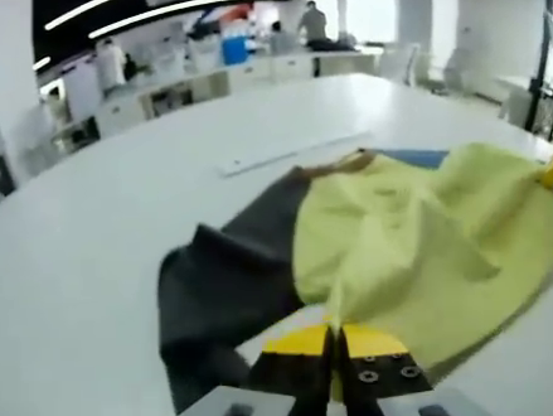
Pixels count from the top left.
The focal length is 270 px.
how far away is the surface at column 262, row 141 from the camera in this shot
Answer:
50.1 centimeters.
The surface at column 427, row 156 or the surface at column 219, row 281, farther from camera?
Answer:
The surface at column 427, row 156.
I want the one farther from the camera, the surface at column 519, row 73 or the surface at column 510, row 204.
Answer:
The surface at column 519, row 73.
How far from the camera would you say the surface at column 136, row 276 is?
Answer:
26.3 centimeters.
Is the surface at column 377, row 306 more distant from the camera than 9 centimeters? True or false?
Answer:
True.
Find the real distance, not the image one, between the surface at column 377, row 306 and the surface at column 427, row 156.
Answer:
34.5 centimeters.
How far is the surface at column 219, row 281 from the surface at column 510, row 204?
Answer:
27.8 centimeters.
